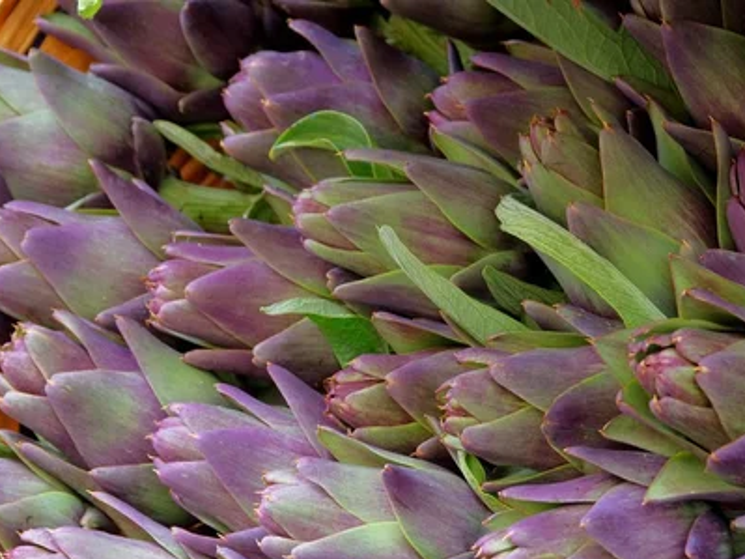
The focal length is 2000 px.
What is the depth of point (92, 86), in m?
0.837
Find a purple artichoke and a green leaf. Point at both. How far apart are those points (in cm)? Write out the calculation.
Purple artichoke: pixel (23, 122), depth ≈ 83.6 cm
Green leaf: pixel (579, 262), depth ≈ 65.5 cm
Difference across the image ≈ 22.8 cm
Depth difference = 83.6 - 65.5 = 18.1 cm
Total distance = √(difference across the image² + depth difference²) = √(22.8² + 18.1²) = 29.1 cm
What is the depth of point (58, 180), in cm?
83.8
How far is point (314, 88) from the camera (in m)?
0.766
